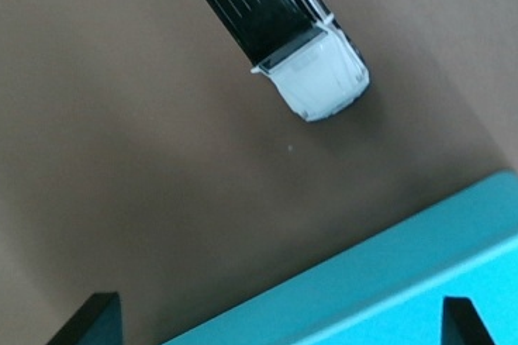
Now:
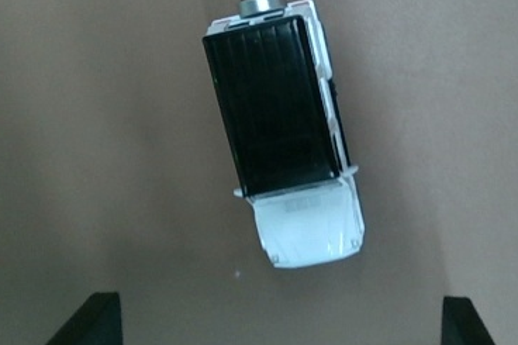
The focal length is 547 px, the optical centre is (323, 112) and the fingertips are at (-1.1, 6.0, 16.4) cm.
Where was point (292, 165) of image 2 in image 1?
[279, 29]
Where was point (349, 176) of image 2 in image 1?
[330, 23]
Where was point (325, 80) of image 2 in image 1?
out of view
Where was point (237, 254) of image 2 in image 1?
[284, 130]
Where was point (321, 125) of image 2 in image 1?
out of view
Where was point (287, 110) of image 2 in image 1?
out of view
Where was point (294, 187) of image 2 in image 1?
[290, 46]
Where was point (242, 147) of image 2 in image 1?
[237, 30]
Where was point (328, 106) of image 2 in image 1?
out of view
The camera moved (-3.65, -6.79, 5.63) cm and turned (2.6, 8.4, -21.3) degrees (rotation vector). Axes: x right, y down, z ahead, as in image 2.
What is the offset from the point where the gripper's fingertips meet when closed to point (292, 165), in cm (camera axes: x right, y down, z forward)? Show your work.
Match in image 1: (279, 29)
Lens distortion: small
Without the rotation = (279, 29) rotated by (-2.6, -8.4, 21.3) degrees = (229, 27)
Disparity in y = 27 - 165 = -138 px
Pixels from centre = 27 - 112 = -85 px
Depth = (focal length × move down - pixels from centre × move ahead) / disparity = (547 × (-6.79) - (-85) × 5.63) / (-138) = (-3714.13 - (-478.55)) / (-138) = -3235.58 / (-138) = 23.4 cm
Right of the camera = (x - centre x) × depth / focal length = (292 - 323) × 23.4 / 547 = -1.3 cm
Down from the camera = (y - centre y) × depth / focal length = (165 - 112) × 23.4 / 547 = 2.3 cm
From the fingertips = (right, down, depth) - fingertips = (-1.3, 2.3, 23.4) - (-1.1, 6.0, 16.4) = (-0.2, -3.7, 7.0) cm
If I closed now, would that point be between the fingertips? no
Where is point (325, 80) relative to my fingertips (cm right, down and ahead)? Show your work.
Match in image 1: out of view, so can't triangulate
Estimated depth ≈ 24.5 cm
Right of the camera = (x - centre x) × depth / focal length = (325 - 323) × 24.5 / 547 = 0.1 cm
Down from the camera = (y - centre y) × depth / focal length = (80 - 112) × 24.5 / 547 = -1.4 cm
From the fingertips = (right, down, depth) - fingertips = (0.1, -1.4, 24.5) - (-1.1, 6.0, 16.4) = (1.2, -7.4, 8.1) cm
If I closed now, would that point be between the fingertips? no
